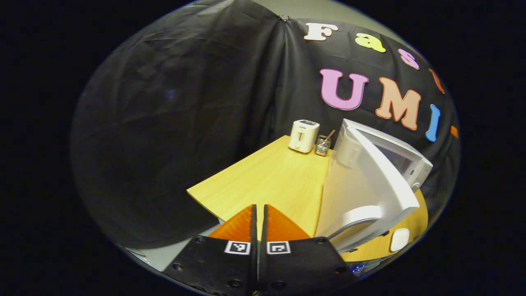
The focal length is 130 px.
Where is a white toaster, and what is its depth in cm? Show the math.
Location: (303, 135)
Edges: (290, 133), (315, 139)
Size in the image = √((315 - 290)² + (139 - 133)²) = 26 px
True size ≈ 12.9 cm
Depth = focal length × true size / size in the image = 130 × 12.9 / 26 = 64.5 cm
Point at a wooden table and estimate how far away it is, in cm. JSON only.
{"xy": [267, 181], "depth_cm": 41.1}
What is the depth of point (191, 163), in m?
0.516
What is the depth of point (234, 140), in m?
0.670
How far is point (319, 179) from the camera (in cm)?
44.3
